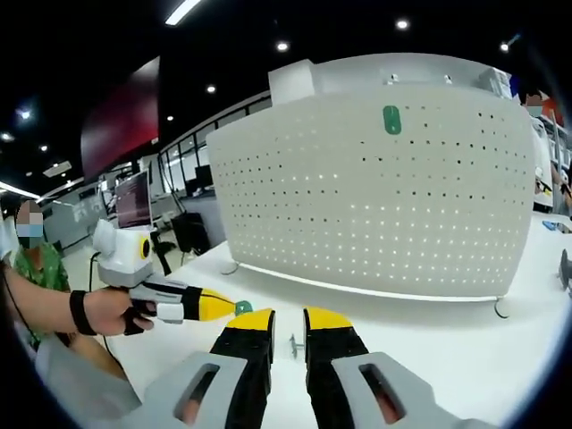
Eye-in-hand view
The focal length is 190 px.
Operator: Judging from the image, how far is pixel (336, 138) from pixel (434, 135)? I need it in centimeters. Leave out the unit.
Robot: 15.7
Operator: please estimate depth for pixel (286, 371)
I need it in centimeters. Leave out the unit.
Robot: 20.7
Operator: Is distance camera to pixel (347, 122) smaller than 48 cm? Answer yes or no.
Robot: yes
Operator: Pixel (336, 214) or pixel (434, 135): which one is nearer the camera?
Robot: pixel (434, 135)
